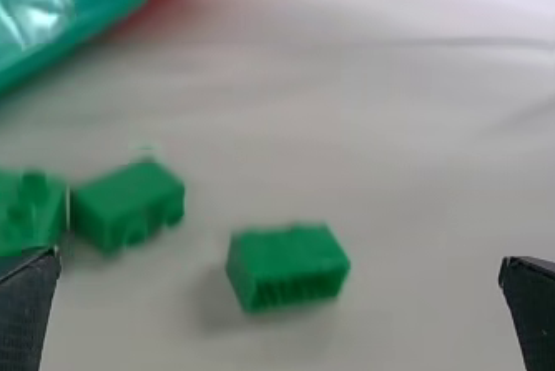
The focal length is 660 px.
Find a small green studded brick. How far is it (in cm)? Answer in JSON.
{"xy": [122, 208], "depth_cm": 19.0}
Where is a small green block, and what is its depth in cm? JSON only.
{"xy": [284, 267], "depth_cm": 18.3}
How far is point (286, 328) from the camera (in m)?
0.185
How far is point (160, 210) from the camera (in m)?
0.198
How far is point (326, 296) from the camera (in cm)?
19.4
